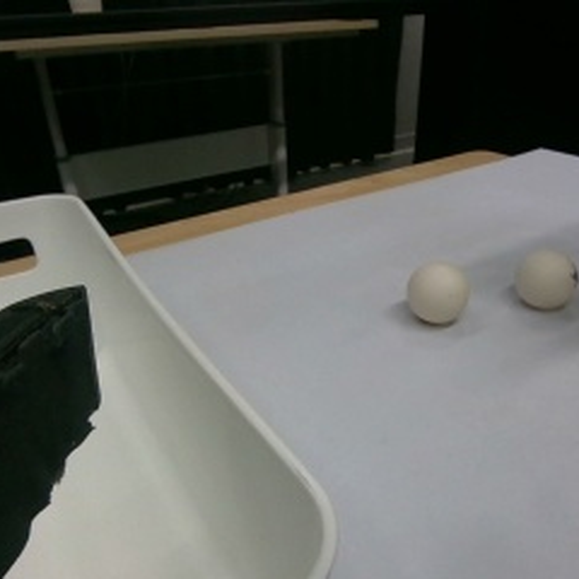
Was the camera aimed too far left to have the long white bin seen at (189, 500) centred?
no
Which side border of the image, right or left, has more space between it and the plain ball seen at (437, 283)?
left
If this photo were cropped to just its left half, would most of the plain ball survive the crop?
no
